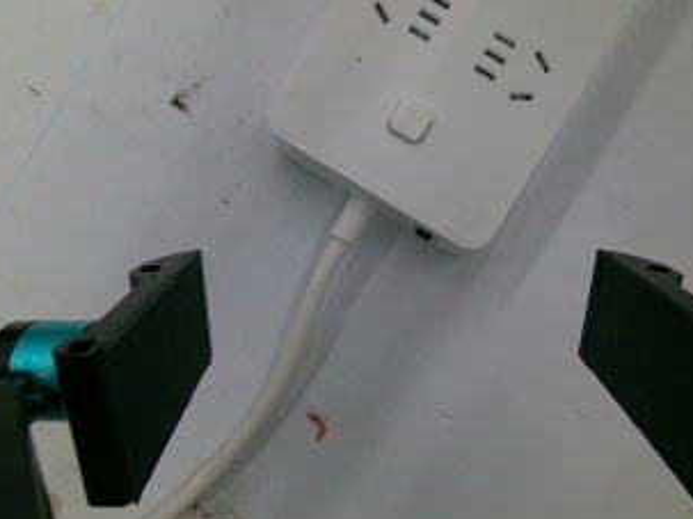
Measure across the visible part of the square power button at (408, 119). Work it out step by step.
Real span: about 1.3 cm
Edge pixels: (394, 110), (427, 132)
Span in the image = sqrt((427 - 394)^2 + (132 - 110)^2) = 40 px
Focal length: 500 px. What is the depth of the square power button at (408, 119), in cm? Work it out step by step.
Distance from the camera = focal length * real span / span in the image = 500 * 1.3 / 40 = 16.2 cm
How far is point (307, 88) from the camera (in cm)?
16.3
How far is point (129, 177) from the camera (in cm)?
19.3
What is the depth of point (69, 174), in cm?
19.4
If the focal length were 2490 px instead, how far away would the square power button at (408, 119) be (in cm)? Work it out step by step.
Distance from the camera = focal length * real span / span in the image = 2490 * 1.3 / 40 = 80.9 cm
